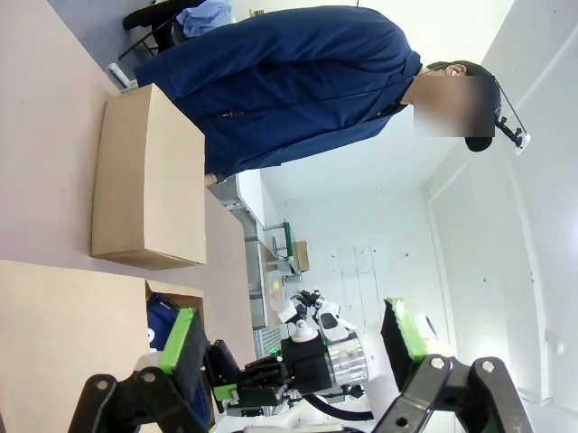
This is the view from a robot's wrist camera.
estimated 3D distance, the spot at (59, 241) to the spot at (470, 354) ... 363 cm
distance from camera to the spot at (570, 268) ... 156 cm
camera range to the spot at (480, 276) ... 273 cm
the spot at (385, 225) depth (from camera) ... 382 cm
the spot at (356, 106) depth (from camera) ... 76 cm
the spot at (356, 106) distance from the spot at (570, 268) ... 195 cm
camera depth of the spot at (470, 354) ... 287 cm
